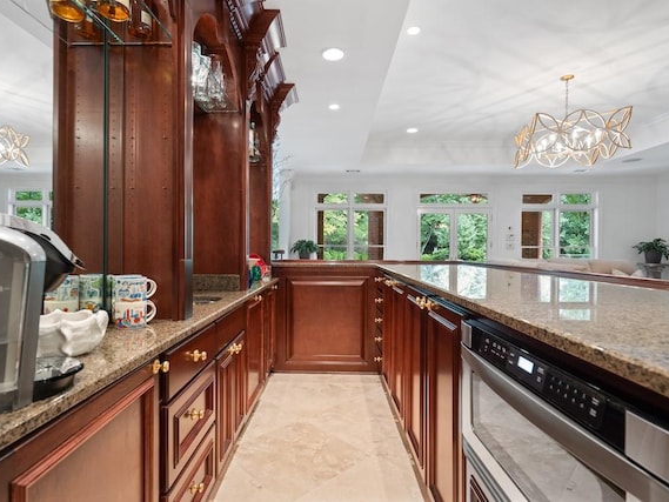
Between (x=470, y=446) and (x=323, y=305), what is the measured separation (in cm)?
231

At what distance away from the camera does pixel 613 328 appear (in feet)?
2.41

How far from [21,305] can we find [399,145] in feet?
23.7

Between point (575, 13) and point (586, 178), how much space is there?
21.2 ft

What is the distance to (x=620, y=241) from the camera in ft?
29.0

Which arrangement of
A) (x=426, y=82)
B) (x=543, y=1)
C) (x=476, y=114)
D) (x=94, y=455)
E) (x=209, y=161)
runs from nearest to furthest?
1. (x=94, y=455)
2. (x=209, y=161)
3. (x=543, y=1)
4. (x=426, y=82)
5. (x=476, y=114)

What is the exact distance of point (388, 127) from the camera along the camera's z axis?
6.38m

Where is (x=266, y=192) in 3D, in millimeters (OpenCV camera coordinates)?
(-552, -474, 3346)

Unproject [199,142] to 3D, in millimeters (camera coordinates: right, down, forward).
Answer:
(-793, -633, 2417)

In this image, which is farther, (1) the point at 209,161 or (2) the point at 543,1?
(2) the point at 543,1

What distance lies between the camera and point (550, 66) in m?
4.18

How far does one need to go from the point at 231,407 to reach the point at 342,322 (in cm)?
161

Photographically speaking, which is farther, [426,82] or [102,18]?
[426,82]

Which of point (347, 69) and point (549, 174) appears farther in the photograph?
point (549, 174)

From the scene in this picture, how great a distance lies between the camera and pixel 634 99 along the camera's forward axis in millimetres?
5155

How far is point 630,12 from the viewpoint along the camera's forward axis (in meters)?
3.24

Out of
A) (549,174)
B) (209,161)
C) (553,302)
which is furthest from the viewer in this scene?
(549,174)

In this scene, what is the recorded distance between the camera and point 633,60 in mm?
4077

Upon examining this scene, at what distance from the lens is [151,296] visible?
1388mm

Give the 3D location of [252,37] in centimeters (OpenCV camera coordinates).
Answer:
(-46, -120, 232)

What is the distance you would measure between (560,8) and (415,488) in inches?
133

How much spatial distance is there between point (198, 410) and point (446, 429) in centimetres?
80

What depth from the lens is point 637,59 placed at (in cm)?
405
